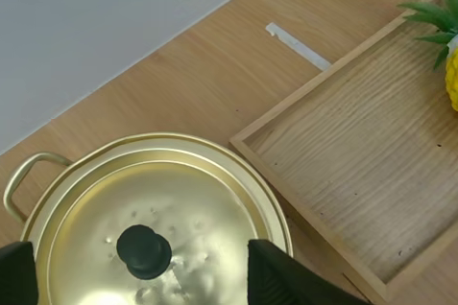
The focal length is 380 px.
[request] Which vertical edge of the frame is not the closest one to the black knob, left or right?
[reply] right
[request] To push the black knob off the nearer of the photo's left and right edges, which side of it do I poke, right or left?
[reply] right
